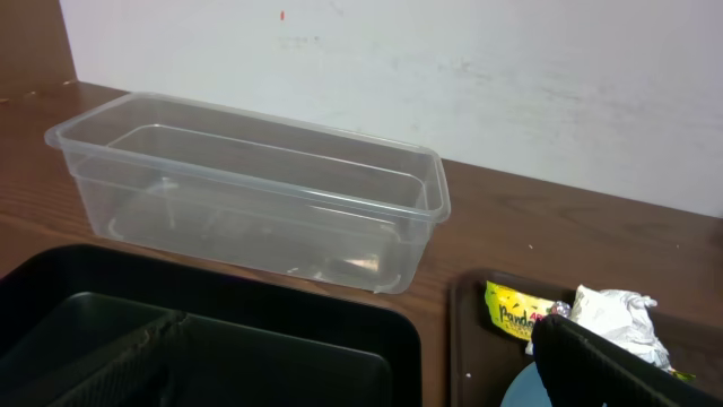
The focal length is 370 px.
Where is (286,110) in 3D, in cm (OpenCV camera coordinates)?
(-12.8, -15.4, 60.0)

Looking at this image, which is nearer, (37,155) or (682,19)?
(37,155)

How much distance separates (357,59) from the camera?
0.548m

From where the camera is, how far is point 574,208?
0.545 meters

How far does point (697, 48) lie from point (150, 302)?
0.715 meters

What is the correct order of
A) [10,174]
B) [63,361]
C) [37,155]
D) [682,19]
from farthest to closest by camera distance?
1. [682,19]
2. [37,155]
3. [10,174]
4. [63,361]

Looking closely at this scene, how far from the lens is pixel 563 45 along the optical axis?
0.510m

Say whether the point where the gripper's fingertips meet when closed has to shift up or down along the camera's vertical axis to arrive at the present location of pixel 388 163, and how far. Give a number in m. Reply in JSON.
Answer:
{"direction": "up", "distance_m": 0.076}

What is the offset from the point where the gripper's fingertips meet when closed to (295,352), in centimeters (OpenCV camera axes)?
(-4.9, 7.3, 16.9)

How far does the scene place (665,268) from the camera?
0.453m

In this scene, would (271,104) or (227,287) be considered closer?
(227,287)

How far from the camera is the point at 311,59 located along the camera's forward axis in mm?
555

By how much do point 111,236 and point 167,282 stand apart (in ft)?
0.351

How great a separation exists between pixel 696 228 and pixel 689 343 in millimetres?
317

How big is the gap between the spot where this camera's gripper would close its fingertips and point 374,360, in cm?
19.4

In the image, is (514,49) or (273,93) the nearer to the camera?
(514,49)

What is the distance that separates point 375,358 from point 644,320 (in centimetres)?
24.1

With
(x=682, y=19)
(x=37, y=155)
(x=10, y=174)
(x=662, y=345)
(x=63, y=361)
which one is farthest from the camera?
(x=682, y=19)

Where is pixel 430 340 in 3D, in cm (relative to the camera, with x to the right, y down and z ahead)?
(5.4, 11.0, 29.6)

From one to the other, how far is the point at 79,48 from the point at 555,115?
76.1 cm

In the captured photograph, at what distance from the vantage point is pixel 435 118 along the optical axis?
582 millimetres

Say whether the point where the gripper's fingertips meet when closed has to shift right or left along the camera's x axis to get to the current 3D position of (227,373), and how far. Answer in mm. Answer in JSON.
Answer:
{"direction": "left", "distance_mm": 90}

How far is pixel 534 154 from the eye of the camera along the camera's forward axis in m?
0.594

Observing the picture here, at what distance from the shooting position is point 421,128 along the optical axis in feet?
1.941

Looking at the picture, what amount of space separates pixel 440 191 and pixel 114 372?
26.4 centimetres

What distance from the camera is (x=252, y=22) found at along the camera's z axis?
537 mm

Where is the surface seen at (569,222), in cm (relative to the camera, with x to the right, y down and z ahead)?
(28.7, 2.5, 50.9)
